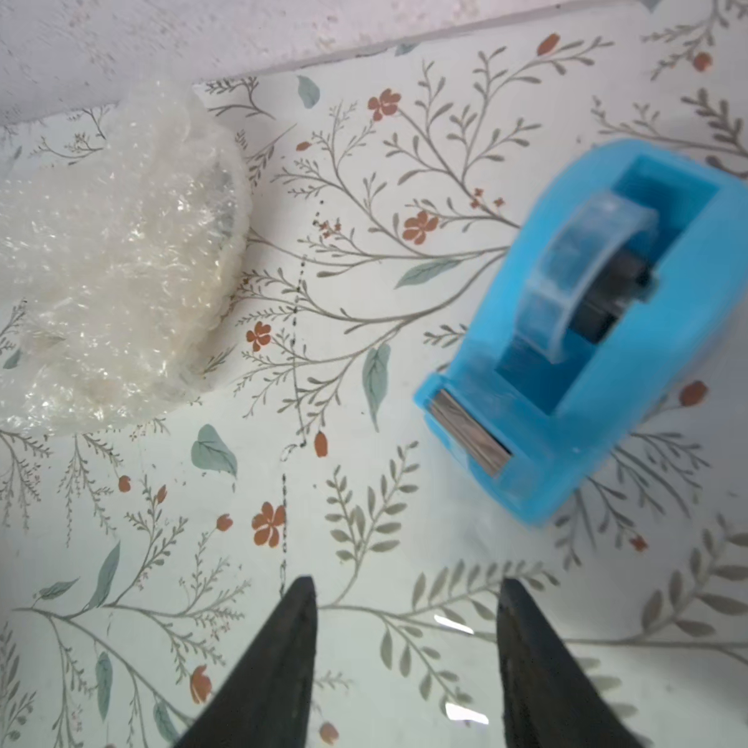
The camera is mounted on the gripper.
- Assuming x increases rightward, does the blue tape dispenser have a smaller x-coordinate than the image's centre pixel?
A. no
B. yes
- A. no
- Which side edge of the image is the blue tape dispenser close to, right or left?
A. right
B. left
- A. right
